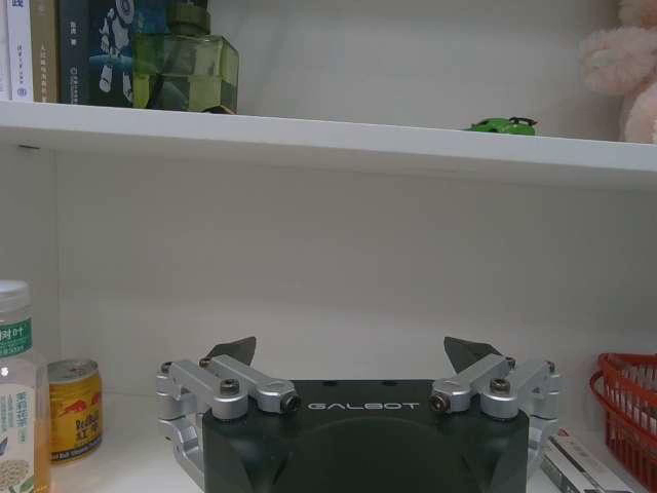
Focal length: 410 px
Query: Estimate the distance between the camera and the spot at 631,247. Give it in cm.
Result: 51.8
Query: Estimate the distance between the camera and the spot at 628,382. Give it in cm.
Result: 45.1
Query: Estimate the distance between the camera and the spot at 88,93. Give it in cm.
Result: 33.0
Query: Estimate the distance between the camera and the spot at 354,95. Give it in cm.
Result: 50.3
Query: Estimate the distance between the camera and the spot at 127,22. Give it in cm.
Result: 36.8
